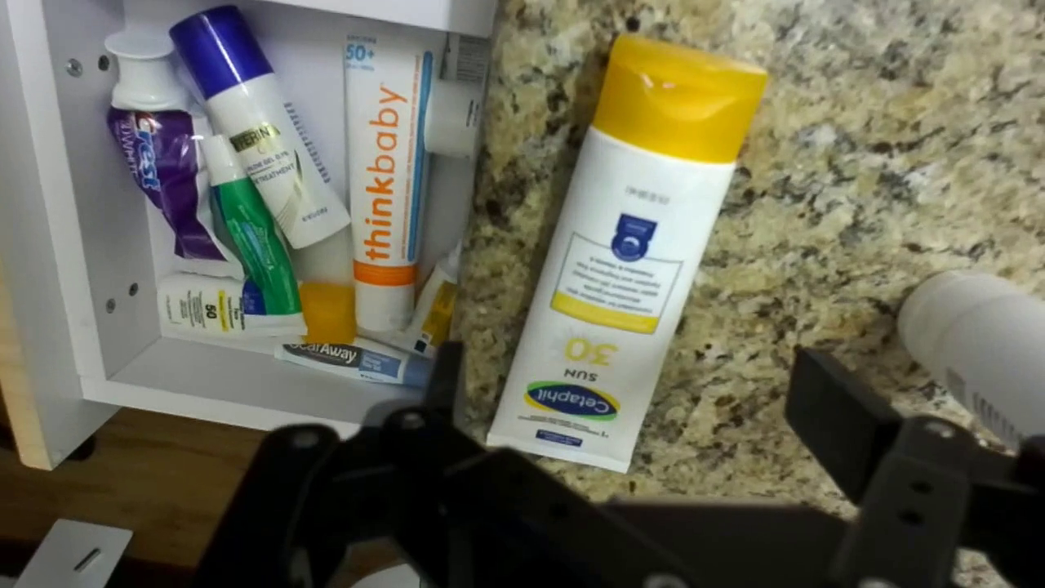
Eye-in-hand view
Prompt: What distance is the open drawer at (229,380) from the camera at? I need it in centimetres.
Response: about 36.7 centimetres

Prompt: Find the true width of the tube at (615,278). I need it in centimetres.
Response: about 4.7 centimetres

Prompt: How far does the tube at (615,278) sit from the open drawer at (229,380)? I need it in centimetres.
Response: about 28.0 centimetres

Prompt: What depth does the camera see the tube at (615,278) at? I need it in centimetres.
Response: about 19.0 centimetres

